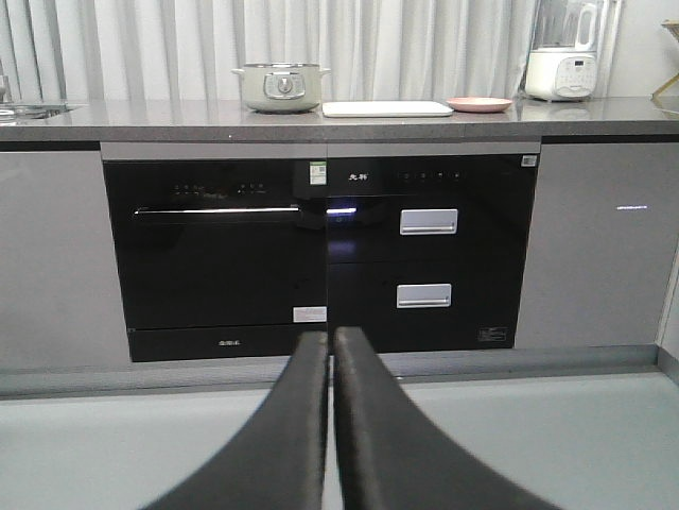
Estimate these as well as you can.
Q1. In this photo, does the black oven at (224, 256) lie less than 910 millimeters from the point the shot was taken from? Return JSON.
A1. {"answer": false}

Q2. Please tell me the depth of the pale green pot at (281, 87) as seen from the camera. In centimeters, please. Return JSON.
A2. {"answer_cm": 152.5}

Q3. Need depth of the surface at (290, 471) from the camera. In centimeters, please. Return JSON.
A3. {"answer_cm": 6.6}

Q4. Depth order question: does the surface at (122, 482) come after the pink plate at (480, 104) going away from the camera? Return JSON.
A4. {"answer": false}

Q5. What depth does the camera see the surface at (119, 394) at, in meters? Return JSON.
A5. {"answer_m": 1.638}

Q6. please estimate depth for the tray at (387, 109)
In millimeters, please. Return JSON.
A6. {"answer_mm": 1589}

